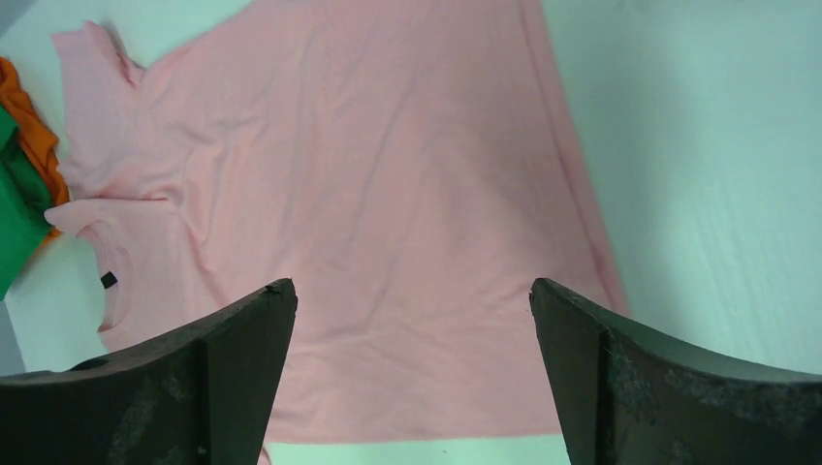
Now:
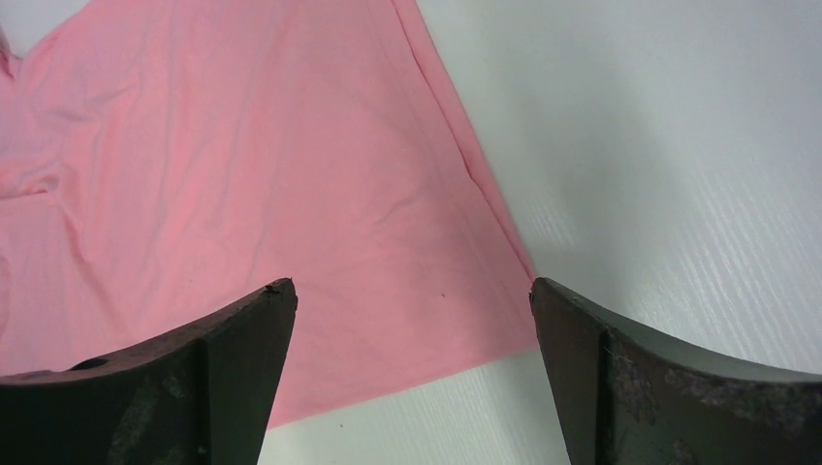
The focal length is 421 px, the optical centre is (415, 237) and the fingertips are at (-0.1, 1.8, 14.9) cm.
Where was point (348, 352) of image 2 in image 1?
[458, 398]
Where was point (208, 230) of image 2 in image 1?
[332, 268]
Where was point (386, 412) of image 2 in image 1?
[488, 450]
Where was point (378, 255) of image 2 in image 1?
[498, 325]
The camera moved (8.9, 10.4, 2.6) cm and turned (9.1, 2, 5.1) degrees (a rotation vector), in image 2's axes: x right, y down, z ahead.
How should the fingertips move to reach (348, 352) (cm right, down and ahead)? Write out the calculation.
In image 1: (458, 398)
Lens distortion: small
Without the rotation = (458, 398) rotated by (-9.1, -2, -5.1) degrees = (464, 475)
Disparity in y = 475 − 352 = 123 px
Pixels from centre = 475 − 237 = 238 px
Depth = (focal length × move down − pixels from centre × move ahead) / disparity = (421 × 10.4 − 238 × 2.6) / 123 = (4378.4 − 618.8) / 123 = 3759.6 / 123 = 30.6 cm
Right of the camera = (x − centre x) × depth / focal length = (348 − 415) × 30.6 / 421 = -4.9 cm
Down from the camera = (y − centre y) × depth / focal length = (352 − 237) × 30.6 / 421 = 8.4 cm
From the fingertips = (right, down, depth) − fingertips = (-4.9, 8.4, 30.6) − (-0.1, 1.8, 14.9) = (-4.8, 6.6, 15.7) cm
Is that point where the fingertips would close? no
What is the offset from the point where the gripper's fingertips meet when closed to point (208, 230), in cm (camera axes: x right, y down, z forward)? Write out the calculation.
In image 1: (332, 268)
Lens distortion: small
Without the rotation = (332, 268) rotated by (-9.1, -2, -5.1) degrees = (320, 345)
Disparity in y = 345 − 230 = 115 px
Pixels from centre = 345 − 237 = 108 px
Depth = (focal length × move down − pixels from centre × move ahead) / disparity = (421 × 10.4 − 108 × 2.6) / 115 = (4378.4 − 280.8) / 115 = 4097.6 / 115 = 35.6 cm
Right of the camera = (x − centre x) × depth / focal length = (208 − 415) × 35.6 / 421 = -17.5 cm
Down from the camera = (y − centre y) × depth / focal length = (230 − 237) × 35.6 / 421 = -0.6 cm
From the fingertips = (right, down, depth) − fingertips = (-17.5, -0.6, 35.6) − (-0.1, 1.8, 14.9) = (-17.4, -2.4, 20.7) cm
Is that point where the fingertips would close? no
